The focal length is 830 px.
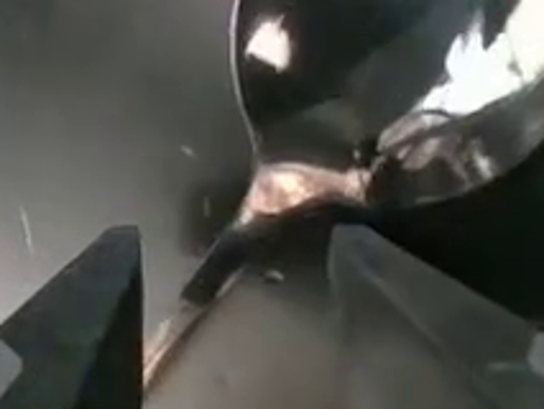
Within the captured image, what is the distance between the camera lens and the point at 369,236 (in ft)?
0.334

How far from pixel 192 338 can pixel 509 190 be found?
4.7 centimetres

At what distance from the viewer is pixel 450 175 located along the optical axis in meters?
0.097

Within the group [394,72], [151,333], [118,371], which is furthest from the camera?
[151,333]

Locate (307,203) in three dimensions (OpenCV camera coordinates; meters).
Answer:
(0.004, 0.000, 0.103)

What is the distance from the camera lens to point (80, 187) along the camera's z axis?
0.117 meters

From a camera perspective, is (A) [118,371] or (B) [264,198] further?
(B) [264,198]

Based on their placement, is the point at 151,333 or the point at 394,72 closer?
the point at 394,72

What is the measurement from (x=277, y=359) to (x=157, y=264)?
0.020m

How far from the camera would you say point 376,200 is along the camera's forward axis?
0.100 meters

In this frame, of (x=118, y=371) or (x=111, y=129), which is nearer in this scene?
(x=118, y=371)

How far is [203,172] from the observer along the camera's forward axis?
10.8cm

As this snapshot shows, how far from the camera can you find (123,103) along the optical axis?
11.1 cm

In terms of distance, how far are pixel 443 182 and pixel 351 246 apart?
1.3 cm

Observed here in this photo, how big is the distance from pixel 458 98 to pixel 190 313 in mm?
47

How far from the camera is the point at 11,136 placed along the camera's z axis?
0.387 feet

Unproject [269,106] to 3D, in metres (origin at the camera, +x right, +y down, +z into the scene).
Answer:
(-0.001, -0.012, 0.102)

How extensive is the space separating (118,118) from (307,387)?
0.143ft

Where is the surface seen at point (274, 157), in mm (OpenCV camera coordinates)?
(0, -6, 103)

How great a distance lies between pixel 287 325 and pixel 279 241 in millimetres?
12

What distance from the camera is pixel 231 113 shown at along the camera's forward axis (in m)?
0.104

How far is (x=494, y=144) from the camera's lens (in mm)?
95

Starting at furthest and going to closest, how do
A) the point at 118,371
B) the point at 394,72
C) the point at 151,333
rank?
1. the point at 151,333
2. the point at 394,72
3. the point at 118,371
